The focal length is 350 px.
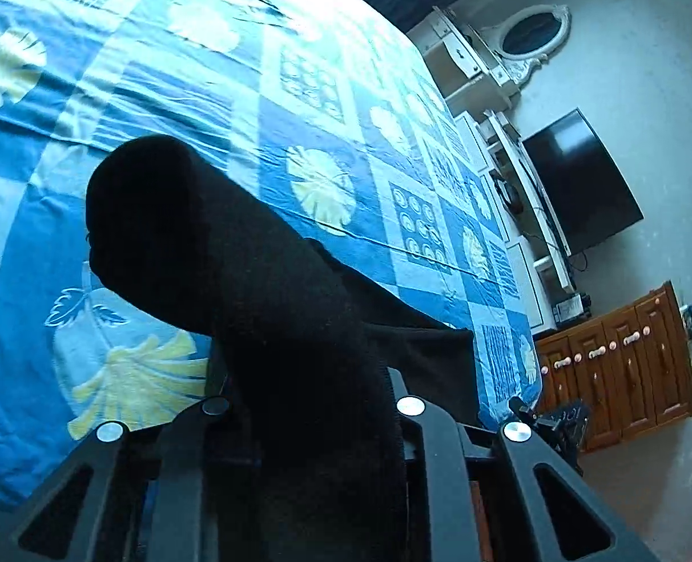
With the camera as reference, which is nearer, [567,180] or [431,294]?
[431,294]

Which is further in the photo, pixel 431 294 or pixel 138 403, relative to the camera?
pixel 431 294

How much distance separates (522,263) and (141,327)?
1.838m

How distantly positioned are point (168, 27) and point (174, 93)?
14.8 cm

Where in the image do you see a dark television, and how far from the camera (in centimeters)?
[581, 181], 167.1 centimeters

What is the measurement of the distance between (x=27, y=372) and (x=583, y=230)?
7.077 ft

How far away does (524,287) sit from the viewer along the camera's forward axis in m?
1.664

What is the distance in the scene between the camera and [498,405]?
0.604 m

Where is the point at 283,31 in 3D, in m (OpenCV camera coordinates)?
(-0.114, -0.494, 0.563)

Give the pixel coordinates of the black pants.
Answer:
[258,295]

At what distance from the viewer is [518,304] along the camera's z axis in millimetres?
918

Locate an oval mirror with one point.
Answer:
(535, 35)

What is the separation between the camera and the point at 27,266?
169 mm

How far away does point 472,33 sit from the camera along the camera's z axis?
7.874 feet

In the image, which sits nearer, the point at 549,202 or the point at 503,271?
the point at 503,271

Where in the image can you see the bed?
(1, 226)

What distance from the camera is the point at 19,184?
0.571 ft

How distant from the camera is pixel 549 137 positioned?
1.874m

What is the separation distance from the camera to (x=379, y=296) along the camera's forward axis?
415mm

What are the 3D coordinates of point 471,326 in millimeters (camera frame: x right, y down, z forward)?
(233, 86, 622)

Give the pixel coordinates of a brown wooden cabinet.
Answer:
(618, 369)

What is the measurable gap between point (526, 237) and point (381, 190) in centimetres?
162.0
